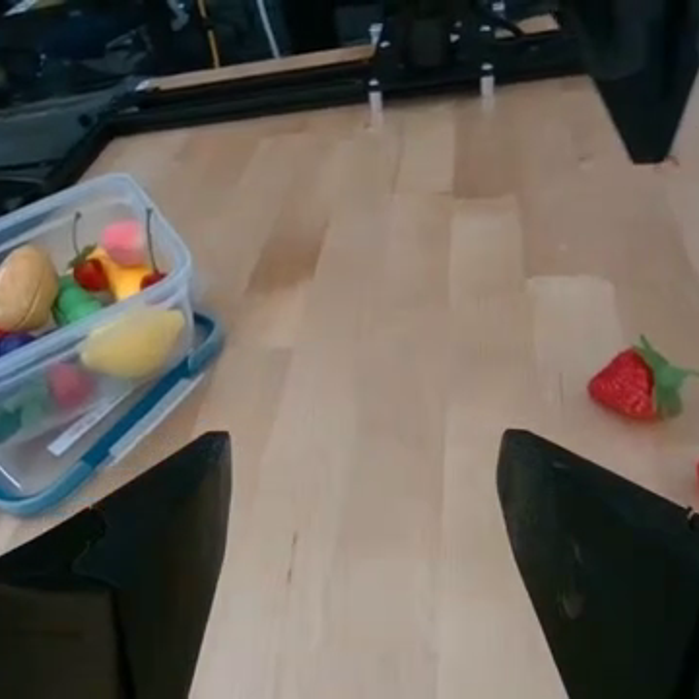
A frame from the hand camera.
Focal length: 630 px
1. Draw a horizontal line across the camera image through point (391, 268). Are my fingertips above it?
No.
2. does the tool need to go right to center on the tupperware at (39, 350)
No.
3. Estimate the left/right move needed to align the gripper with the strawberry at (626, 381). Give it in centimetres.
Right 14.2 cm.
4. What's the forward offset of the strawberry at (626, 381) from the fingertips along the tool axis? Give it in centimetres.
17.4 cm.
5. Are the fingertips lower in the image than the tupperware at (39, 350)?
Yes.
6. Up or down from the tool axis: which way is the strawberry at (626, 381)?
Down.
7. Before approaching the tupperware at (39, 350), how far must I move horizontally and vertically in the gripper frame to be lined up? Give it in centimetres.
Left 13.8 cm / down 4.8 cm.
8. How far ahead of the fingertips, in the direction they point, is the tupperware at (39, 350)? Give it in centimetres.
19.5 cm.
